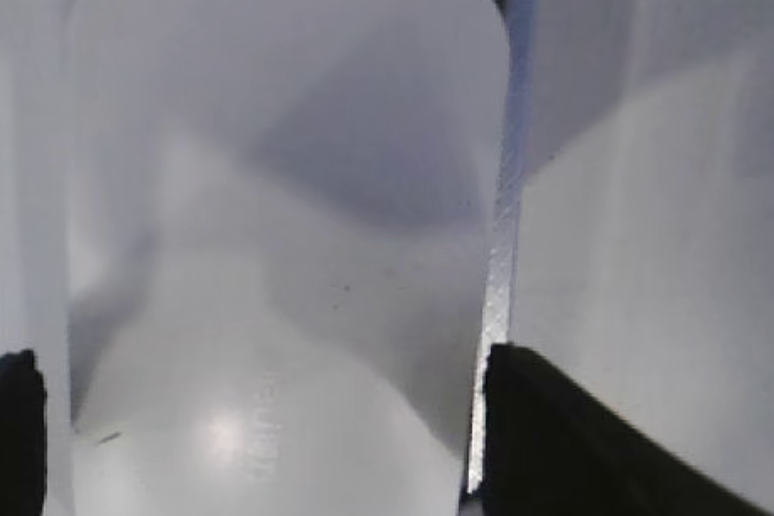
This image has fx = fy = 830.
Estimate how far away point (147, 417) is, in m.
0.14
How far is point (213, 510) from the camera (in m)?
0.14
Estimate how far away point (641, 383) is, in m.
0.17
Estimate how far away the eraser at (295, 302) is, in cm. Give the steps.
True span ≈ 6.5 cm
Endpoints: (69, 301), (480, 304)
Span in pixels = √((480 - 69)² + (304 - 301)²) = 411 px
Distance from the camera = focal length · true span / span in pixels = 830 · 6.5 / 411 = 13.1 cm
